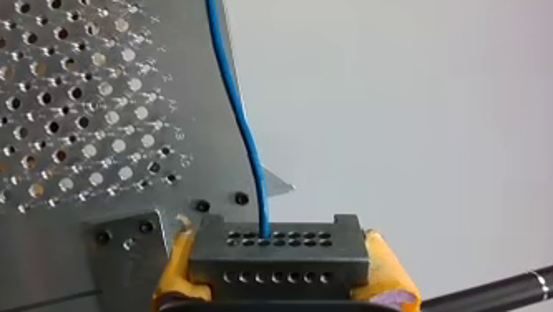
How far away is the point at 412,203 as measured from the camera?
1.397 feet

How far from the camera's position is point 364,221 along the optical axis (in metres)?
0.418

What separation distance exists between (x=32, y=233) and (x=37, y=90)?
0.322ft

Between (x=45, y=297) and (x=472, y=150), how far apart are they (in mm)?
357

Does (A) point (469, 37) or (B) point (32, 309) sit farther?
(A) point (469, 37)

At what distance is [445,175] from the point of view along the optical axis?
16.90 inches

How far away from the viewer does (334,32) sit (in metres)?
0.394

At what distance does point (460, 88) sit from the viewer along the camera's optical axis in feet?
1.389

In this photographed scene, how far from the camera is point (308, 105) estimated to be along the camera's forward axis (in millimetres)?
394

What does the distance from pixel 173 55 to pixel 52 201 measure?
13.3 cm

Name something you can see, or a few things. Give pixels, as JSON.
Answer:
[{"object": "connector", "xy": [279, 256]}]

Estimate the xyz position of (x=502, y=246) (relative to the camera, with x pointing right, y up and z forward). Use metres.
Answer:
(0.205, -0.082, 0.455)

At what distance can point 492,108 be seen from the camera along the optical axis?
432mm

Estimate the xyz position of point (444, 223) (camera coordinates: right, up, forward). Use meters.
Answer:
(0.146, -0.059, 0.436)

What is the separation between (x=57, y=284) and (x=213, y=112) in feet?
0.543

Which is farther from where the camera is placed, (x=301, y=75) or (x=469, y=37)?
(x=469, y=37)

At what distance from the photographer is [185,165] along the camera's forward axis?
0.363 meters
